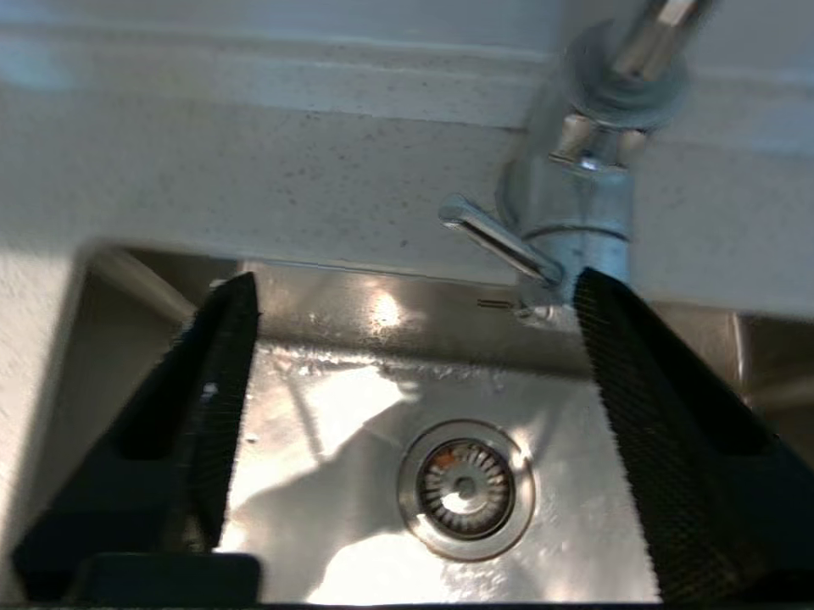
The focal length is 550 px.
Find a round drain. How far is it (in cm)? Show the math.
Location: (464, 473)
Edge pixels: (466, 421), (466, 560)
Span in the image = 560 - 421 = 139 px
Real span ~ 12.4 cm
Distance from the camera = focal length * real span / span in the image = 550 * 12.4 / 139 = 49.1 cm
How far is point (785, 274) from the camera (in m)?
0.343
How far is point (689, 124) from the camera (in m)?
0.336
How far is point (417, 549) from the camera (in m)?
0.495
